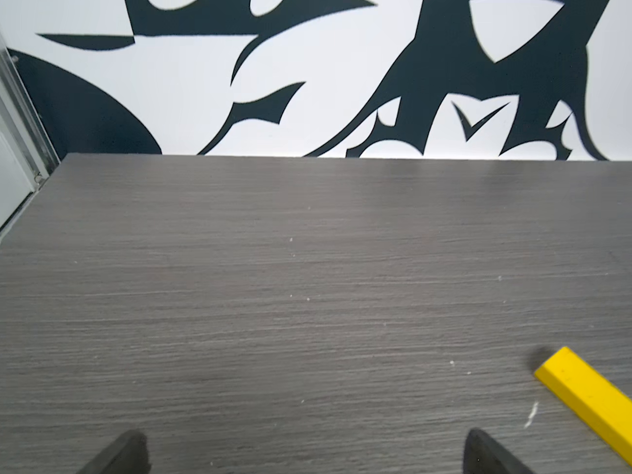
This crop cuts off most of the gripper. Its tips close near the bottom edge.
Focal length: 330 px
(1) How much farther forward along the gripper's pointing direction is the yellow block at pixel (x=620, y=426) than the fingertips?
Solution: Approx. 7.8 centimeters.
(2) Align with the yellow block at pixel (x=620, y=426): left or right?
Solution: Right, no doubt.
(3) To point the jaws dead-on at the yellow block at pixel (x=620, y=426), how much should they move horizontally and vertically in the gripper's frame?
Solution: It's 20.4 centimeters right and 9.0 centimeters down.
